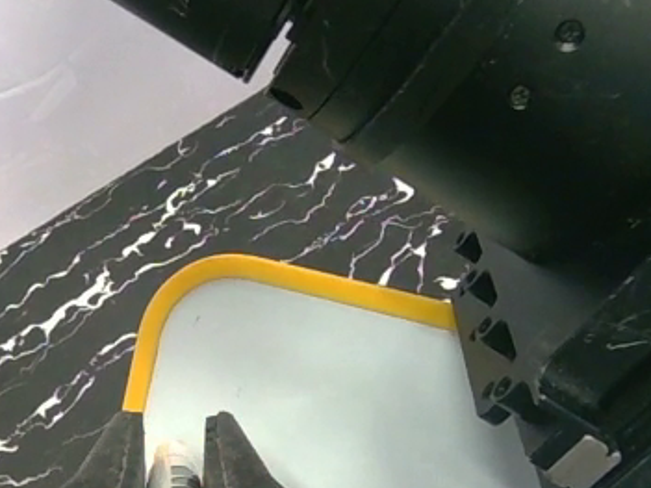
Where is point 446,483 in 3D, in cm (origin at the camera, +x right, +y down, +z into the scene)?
(2.6, 5.2, 17.6)

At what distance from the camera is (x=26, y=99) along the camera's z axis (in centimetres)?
59.5

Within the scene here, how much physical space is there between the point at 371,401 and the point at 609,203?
7.8 cm

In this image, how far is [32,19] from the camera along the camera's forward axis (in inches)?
22.56

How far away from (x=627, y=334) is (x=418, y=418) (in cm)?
7.2

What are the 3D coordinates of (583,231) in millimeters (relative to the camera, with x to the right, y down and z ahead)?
(37, -1, 128)

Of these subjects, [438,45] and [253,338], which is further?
[253,338]

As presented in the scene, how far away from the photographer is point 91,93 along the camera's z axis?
63.2 centimetres

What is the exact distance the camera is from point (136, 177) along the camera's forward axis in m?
0.625

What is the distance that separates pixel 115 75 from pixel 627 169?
0.574 meters

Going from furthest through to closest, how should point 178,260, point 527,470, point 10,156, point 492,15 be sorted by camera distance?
point 10,156 > point 178,260 > point 527,470 > point 492,15

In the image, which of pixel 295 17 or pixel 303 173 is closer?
pixel 295 17

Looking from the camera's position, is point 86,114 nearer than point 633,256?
No

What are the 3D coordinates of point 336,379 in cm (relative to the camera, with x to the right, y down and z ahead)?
(0.2, 3.1, 18.5)

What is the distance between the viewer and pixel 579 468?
120 mm

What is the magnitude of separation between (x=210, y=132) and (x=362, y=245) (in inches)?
7.48

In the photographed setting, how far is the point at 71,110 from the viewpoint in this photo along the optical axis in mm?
624

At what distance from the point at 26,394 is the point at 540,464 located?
416mm

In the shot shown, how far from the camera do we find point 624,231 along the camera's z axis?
0.124 m

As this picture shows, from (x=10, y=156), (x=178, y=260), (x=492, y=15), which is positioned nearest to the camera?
(x=492, y=15)

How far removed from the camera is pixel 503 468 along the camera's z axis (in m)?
0.176

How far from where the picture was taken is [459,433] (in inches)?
7.05
